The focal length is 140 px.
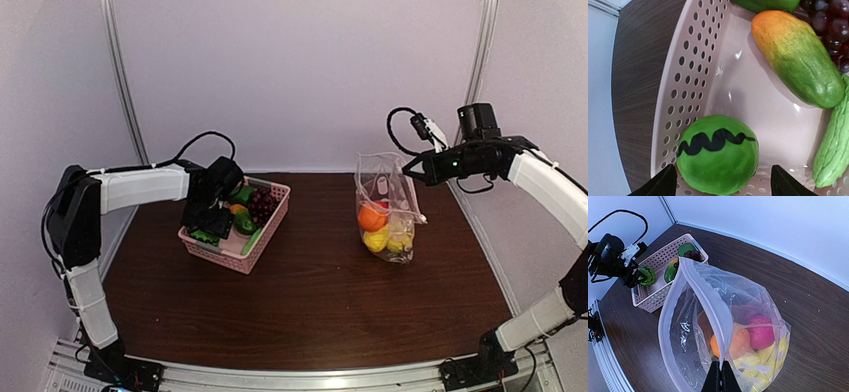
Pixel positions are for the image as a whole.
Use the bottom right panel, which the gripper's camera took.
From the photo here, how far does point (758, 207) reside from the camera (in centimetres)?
39.7

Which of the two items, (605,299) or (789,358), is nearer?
(789,358)

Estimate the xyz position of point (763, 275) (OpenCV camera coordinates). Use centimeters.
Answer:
(14.3, -5.9, 44.1)

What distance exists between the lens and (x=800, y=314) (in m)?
0.350

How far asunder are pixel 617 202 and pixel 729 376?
2.792ft

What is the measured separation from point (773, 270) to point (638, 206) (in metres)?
0.776

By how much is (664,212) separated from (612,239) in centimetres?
60.3

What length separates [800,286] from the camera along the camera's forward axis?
1.281 ft

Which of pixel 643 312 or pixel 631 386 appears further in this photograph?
pixel 643 312

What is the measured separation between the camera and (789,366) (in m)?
0.289

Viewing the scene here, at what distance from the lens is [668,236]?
707 mm

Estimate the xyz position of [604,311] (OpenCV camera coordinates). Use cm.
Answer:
(-60.8, 9.7, 53.9)

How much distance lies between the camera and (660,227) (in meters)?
0.763

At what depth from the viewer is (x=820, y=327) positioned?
1.030ft

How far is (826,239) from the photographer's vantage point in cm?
31.2

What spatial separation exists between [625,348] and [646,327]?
5.08 inches

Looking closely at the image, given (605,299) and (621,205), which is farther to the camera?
(605,299)
